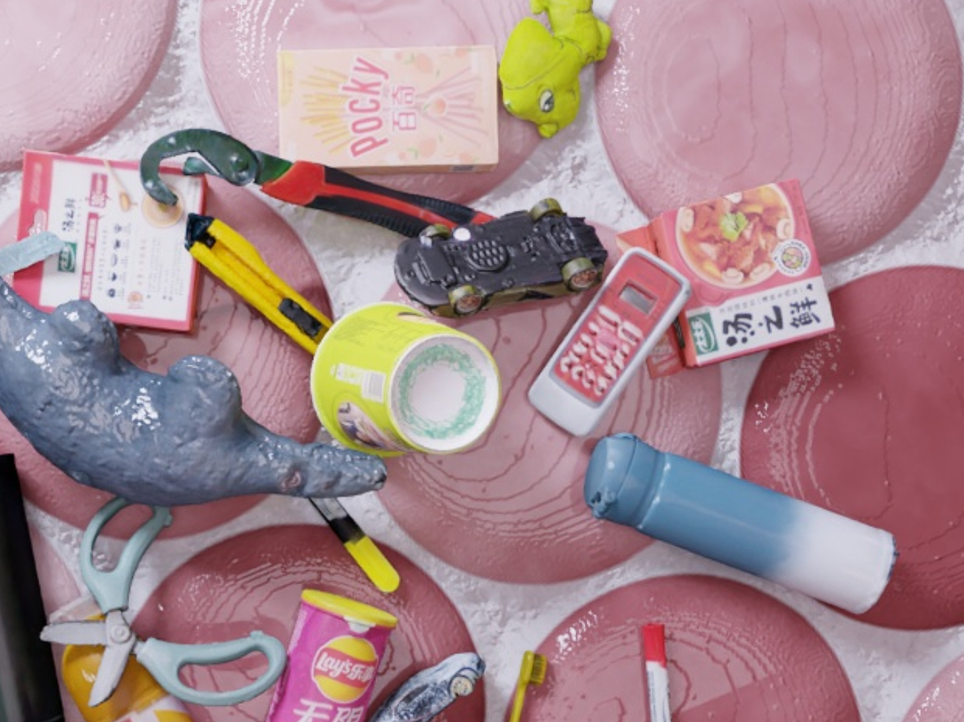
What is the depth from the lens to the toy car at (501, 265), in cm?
99.9
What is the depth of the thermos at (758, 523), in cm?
102.1
